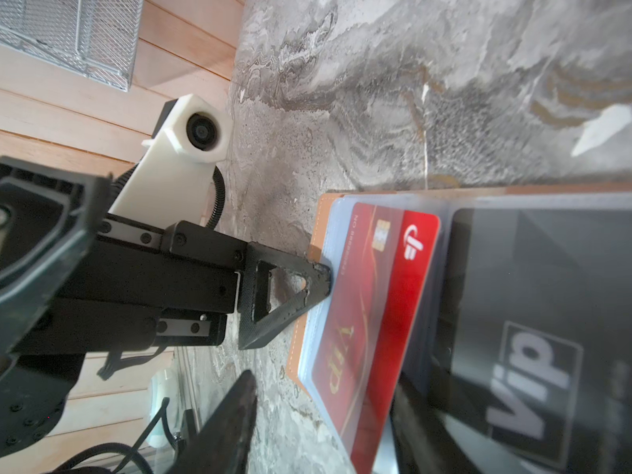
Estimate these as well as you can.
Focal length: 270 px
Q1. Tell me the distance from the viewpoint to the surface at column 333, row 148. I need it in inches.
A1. Around 6.6 in.

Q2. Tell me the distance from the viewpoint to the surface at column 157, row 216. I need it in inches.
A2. Around 6.5 in.

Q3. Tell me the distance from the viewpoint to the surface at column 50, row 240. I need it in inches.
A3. Around 2.8 in.

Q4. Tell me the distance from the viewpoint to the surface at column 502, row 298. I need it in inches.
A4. Around 2.8 in.

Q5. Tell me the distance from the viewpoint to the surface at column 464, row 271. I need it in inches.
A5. Around 3.2 in.

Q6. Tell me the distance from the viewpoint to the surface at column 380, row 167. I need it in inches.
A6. Around 5.1 in.

